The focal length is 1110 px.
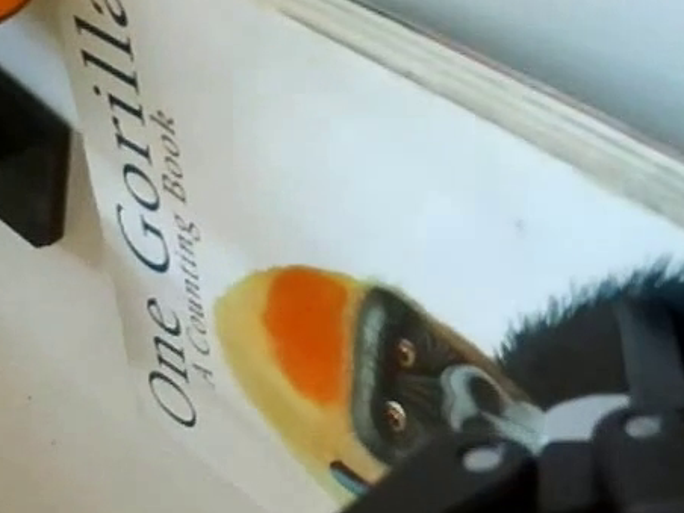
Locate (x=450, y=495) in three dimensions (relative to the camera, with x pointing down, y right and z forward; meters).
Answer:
(0.024, 0.011, 0.112)

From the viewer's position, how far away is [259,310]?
248 mm

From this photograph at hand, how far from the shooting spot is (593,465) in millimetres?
125

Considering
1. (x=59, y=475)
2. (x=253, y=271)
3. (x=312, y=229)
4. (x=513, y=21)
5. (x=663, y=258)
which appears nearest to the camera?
(x=663, y=258)

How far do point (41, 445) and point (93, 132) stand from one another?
0.22 metres

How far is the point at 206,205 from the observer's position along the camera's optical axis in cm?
24.5

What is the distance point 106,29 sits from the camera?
245 millimetres

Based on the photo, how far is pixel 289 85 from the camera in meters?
0.21

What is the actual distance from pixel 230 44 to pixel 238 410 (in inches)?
3.73

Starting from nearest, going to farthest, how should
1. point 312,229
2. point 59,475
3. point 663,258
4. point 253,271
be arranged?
1. point 663,258
2. point 312,229
3. point 253,271
4. point 59,475

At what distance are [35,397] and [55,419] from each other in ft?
0.04

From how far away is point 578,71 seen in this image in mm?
187

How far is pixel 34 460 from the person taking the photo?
470mm

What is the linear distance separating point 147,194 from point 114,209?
0.02m

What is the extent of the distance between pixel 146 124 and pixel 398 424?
85 millimetres

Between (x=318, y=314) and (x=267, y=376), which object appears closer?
(x=318, y=314)

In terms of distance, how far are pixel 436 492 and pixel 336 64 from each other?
0.339 feet

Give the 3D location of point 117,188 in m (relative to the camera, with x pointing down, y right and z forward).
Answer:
(-0.016, -0.050, 0.271)

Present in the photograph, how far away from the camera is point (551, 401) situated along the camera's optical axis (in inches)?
7.53

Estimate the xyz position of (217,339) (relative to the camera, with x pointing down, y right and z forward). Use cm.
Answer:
(1.9, -2.8, 26.6)

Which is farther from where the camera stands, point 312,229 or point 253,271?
point 253,271

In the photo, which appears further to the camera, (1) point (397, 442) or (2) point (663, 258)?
(1) point (397, 442)

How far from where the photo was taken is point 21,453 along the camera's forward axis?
47.3 cm
